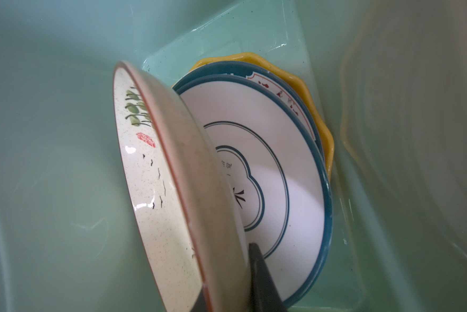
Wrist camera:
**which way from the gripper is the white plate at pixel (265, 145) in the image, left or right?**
right

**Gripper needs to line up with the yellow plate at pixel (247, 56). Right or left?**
right

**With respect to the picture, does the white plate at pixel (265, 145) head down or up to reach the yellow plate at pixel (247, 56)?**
up

